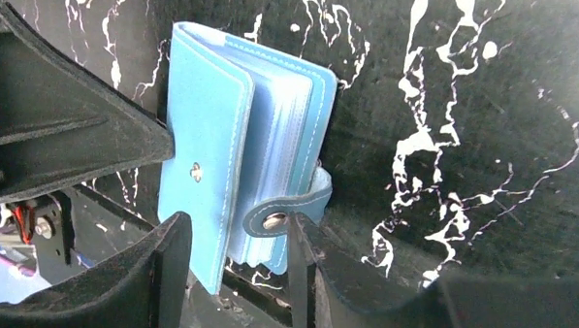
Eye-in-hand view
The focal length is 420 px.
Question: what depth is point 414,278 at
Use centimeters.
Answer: 17.9

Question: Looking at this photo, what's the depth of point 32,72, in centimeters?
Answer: 15.3

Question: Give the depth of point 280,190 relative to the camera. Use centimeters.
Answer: 17.5

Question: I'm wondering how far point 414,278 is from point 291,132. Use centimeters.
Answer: 8.1

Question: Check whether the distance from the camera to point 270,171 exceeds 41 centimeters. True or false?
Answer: False

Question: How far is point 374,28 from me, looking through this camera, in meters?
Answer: 0.156

